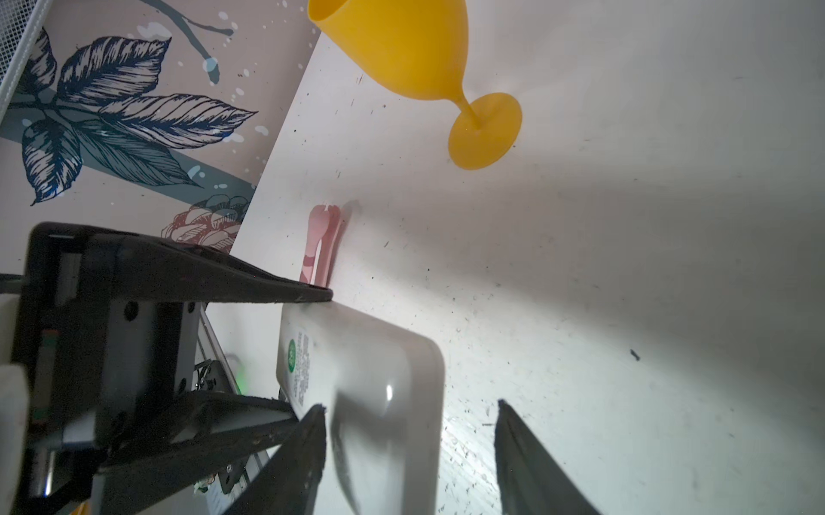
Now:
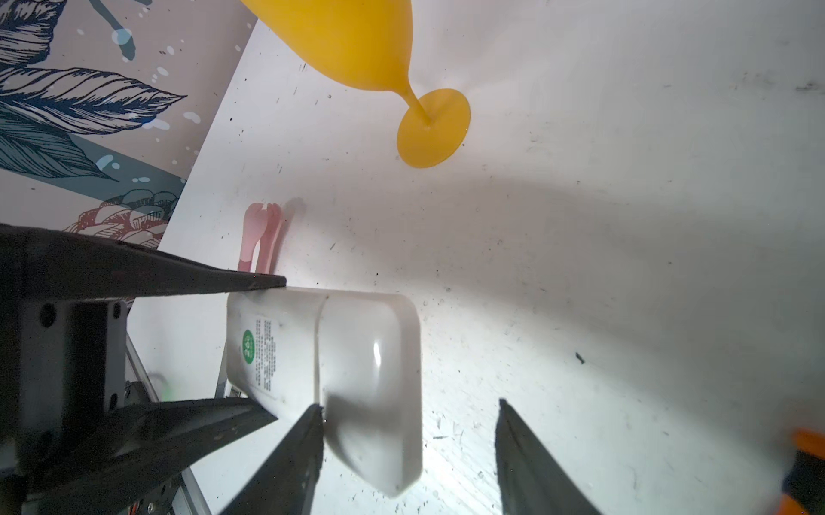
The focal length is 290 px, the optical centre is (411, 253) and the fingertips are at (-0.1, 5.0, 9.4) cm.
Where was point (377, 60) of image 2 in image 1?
[433, 71]
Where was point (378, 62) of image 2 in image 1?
[434, 73]
